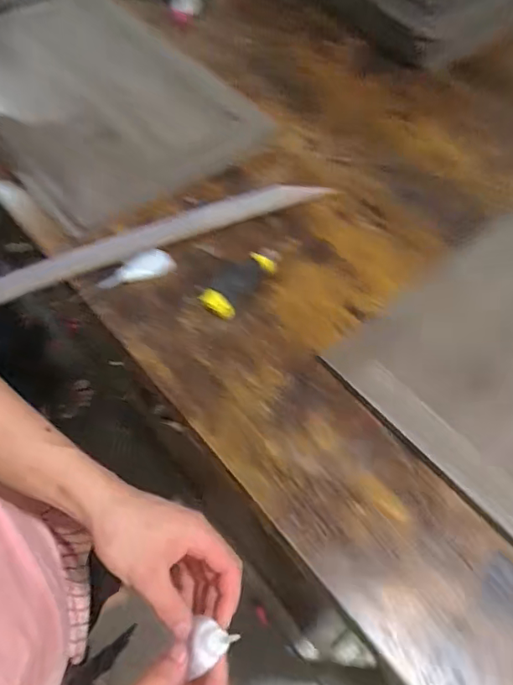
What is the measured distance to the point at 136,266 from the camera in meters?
0.729

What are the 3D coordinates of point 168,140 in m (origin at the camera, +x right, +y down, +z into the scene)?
(-0.140, -0.319, 0.828)

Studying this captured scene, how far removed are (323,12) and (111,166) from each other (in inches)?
25.91

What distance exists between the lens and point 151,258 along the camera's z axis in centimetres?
73.4

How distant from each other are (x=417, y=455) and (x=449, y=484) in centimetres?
4.7

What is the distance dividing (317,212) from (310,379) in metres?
0.295

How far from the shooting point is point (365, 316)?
0.740m

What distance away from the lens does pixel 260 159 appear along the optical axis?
90.2cm

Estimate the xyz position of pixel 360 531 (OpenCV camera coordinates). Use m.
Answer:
(0.115, 0.208, 0.577)

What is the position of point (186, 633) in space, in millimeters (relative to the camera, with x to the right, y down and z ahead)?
(-53, 220, 396)

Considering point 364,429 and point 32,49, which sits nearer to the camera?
point 364,429

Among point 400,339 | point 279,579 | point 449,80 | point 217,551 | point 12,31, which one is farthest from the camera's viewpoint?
point 279,579

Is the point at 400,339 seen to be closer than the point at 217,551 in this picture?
No

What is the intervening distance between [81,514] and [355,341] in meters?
0.433

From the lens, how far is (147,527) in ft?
1.357

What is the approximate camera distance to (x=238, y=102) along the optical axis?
0.911 metres

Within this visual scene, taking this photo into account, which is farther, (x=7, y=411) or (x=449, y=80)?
(x=449, y=80)

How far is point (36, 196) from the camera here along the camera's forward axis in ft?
2.630

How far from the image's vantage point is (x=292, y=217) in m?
0.822

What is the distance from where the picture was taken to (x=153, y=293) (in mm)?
734

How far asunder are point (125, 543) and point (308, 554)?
0.236 meters

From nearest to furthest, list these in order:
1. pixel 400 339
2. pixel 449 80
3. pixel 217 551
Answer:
pixel 217 551 → pixel 400 339 → pixel 449 80

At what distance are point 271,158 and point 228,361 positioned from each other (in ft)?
1.352
